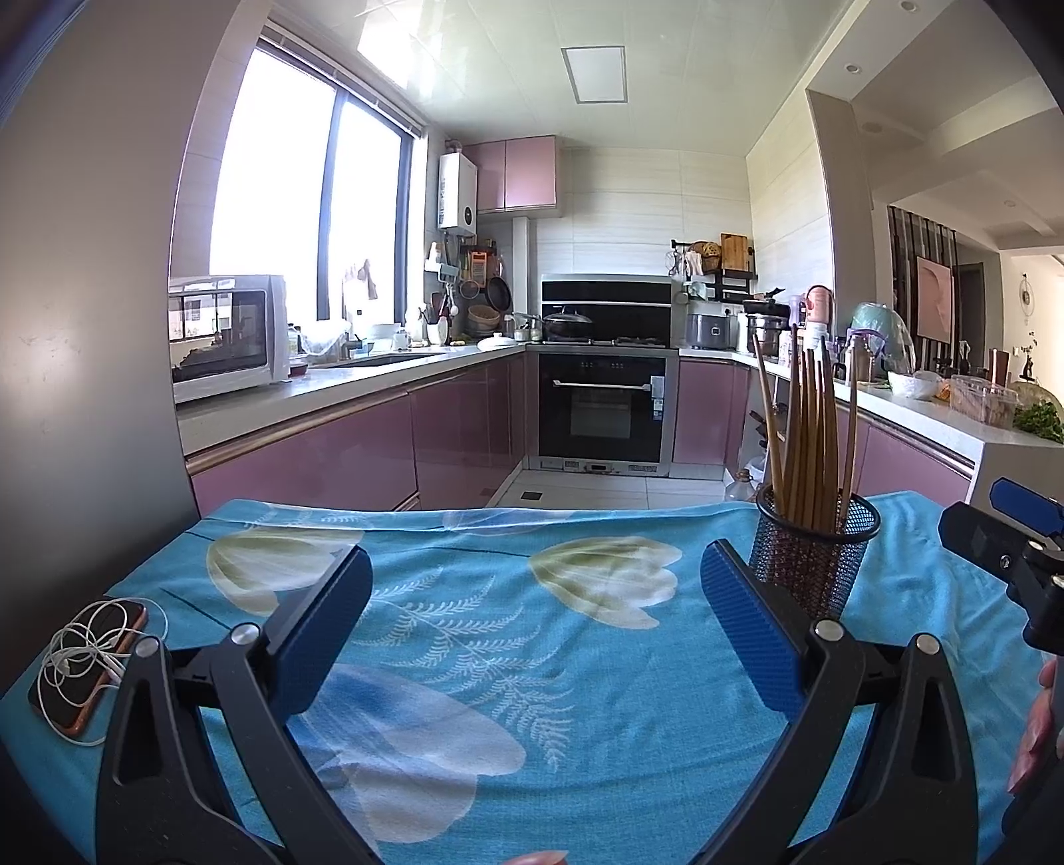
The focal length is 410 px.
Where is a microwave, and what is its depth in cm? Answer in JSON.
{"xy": [227, 323], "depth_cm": 63.6}
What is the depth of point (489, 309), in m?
2.769
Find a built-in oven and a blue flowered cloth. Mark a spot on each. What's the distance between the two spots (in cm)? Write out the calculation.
Built-in oven: at (607, 404), depth ≈ 239.5 cm
Blue flowered cloth: at (537, 680), depth ≈ 20.8 cm
Offset in the image plane ≈ 51.9 cm
Depth offset = 239.5 - 20.8 = 218.7 cm
Distance = sqrt(offset in the image plane^2 + depth offset^2) = sqrt(51.9^2 + 218.7^2) = 224.8 cm
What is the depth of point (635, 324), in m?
2.623
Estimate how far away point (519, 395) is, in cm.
240.2
